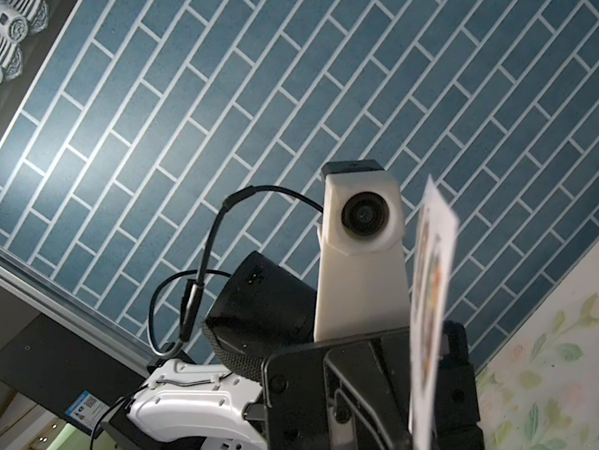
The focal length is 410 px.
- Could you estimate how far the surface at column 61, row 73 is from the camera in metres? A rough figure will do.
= 0.75
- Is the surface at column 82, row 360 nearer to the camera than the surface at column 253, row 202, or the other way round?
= surface at column 253, row 202
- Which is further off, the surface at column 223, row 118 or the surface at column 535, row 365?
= surface at column 223, row 118
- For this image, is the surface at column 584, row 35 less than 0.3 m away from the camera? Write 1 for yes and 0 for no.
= 0
